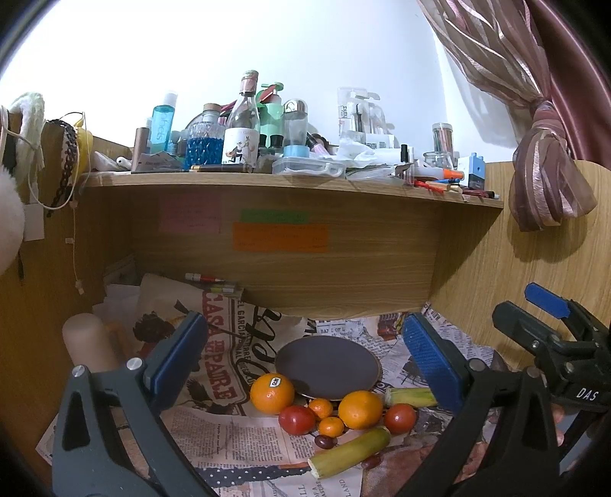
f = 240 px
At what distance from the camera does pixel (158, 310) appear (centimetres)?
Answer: 34.6
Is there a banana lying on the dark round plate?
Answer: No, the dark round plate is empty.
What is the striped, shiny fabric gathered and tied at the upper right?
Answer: It is a curtain.
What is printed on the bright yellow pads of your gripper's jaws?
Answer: The pads on my gripper's jaws are blue, not yellow, and I don't see any printing on them.
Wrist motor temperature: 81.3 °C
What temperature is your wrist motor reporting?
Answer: My wrist motor is reporting 81.3 °C.
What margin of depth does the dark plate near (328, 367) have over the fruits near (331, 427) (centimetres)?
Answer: 16.3
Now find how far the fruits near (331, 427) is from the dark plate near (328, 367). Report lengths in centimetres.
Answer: 16.4
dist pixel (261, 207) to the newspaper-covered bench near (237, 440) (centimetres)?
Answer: 43.0
